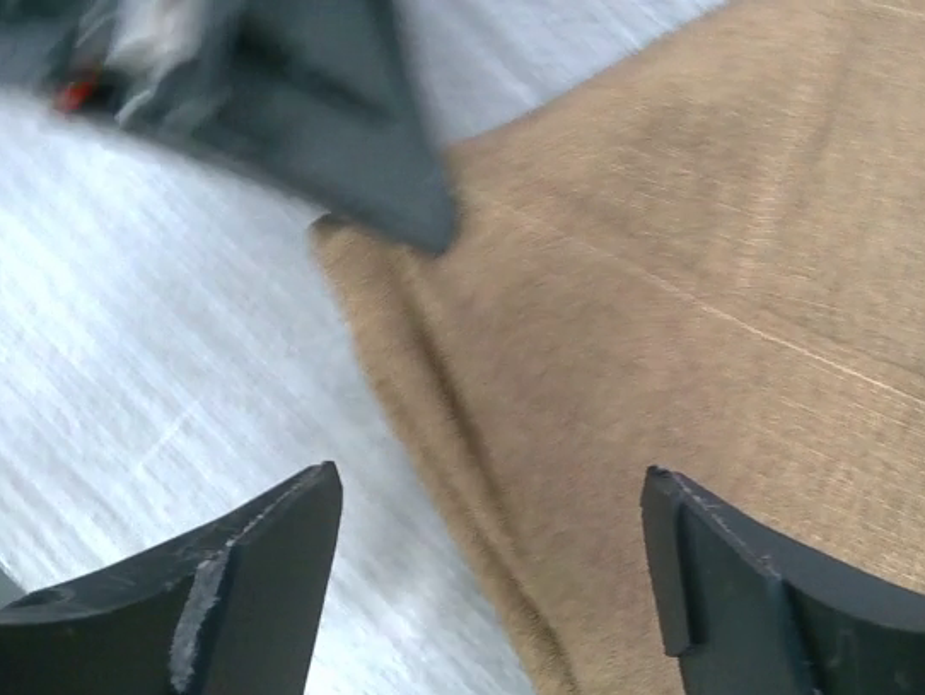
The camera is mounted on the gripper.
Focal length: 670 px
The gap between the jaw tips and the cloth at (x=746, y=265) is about 119 mm.
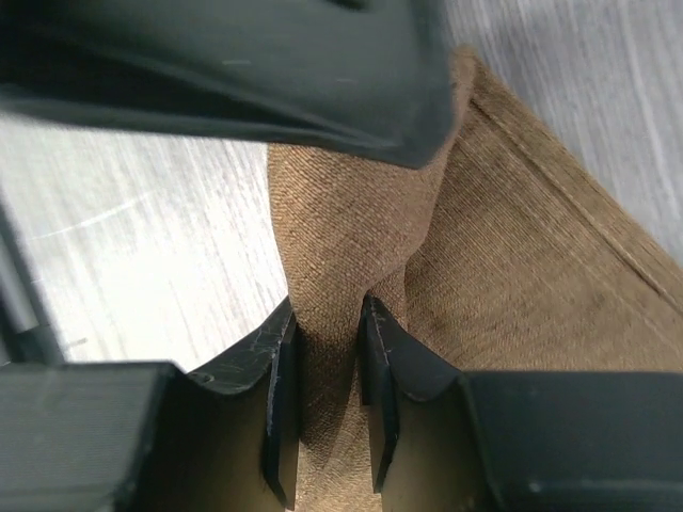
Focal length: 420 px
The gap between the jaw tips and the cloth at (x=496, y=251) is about 59 mm.
